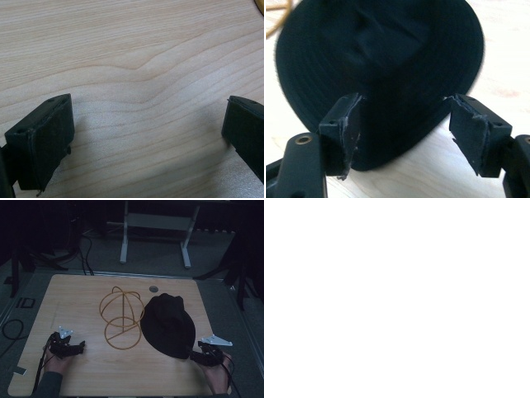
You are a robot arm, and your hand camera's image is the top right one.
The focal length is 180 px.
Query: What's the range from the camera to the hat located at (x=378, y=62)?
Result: 7.3 inches.
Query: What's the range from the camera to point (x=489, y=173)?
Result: 3.0 inches.
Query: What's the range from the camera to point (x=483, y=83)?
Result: 8.0 inches.
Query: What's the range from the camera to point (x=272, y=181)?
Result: 2.3 inches.
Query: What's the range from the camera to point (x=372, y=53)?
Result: 7.5 inches.
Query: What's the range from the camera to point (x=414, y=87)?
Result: 7.1 inches.
